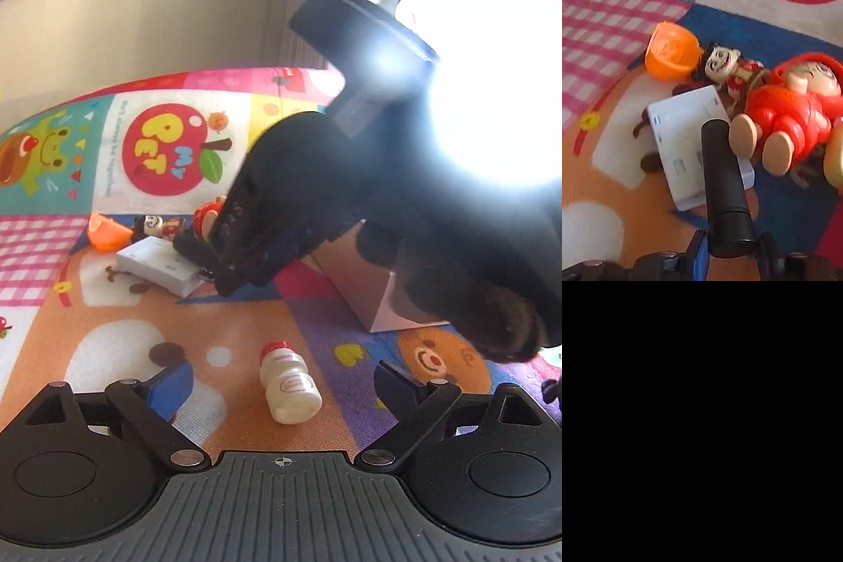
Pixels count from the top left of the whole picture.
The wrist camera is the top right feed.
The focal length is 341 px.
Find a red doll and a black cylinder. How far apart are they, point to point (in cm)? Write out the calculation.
Red doll: pixel (796, 106), depth ~ 17.5 cm
Black cylinder: pixel (725, 179), depth ~ 15.9 cm
Gap across the image ~ 5.2 cm
Depth gap = 17.5 - 15.9 = 1.6 cm
Straight-line distance = sqrt(gap across the image**2 + depth gap**2) = sqrt(5.2**2 + 1.6**2) = 5.4 cm
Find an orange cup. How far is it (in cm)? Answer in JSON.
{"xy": [673, 49], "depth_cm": 24.6}
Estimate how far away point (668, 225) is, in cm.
19.4
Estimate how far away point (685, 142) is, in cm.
20.4
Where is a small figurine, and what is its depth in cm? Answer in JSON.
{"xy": [727, 65], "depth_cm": 22.6}
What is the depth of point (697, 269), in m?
0.101
